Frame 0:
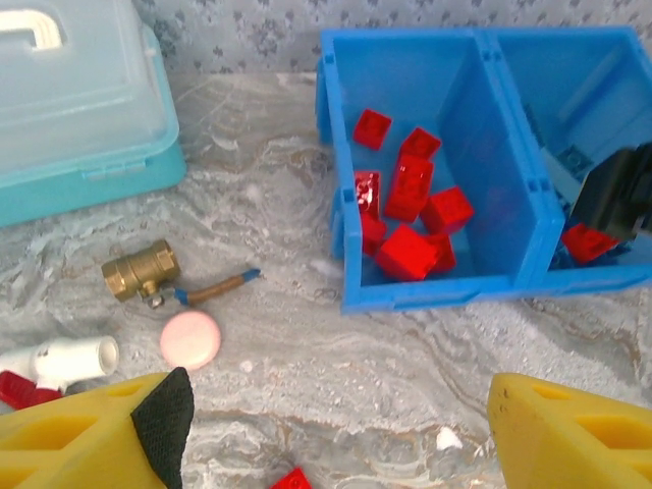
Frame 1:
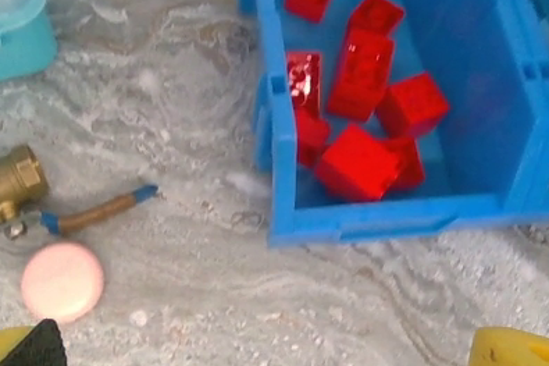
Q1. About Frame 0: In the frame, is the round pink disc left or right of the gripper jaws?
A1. left

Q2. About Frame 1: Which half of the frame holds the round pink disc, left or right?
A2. left

